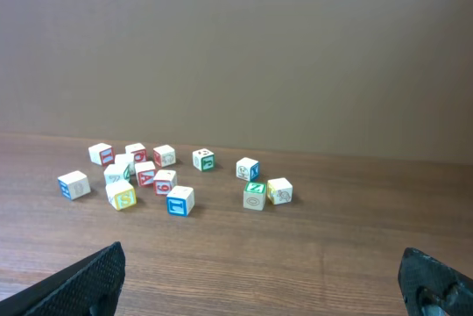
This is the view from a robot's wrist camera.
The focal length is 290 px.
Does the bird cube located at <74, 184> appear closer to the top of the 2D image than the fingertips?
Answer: yes
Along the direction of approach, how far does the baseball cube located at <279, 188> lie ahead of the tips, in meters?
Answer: approx. 0.312 m
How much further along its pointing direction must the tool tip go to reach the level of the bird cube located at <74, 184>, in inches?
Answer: approx. 11.8 in
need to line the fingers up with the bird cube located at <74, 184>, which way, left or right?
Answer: left
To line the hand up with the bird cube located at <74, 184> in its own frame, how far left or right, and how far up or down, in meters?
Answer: 0.289 m left, 0.145 m down
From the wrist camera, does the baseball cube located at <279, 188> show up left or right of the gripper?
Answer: right
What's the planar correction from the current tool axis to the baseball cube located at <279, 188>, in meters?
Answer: 0.025 m right, 0.157 m down
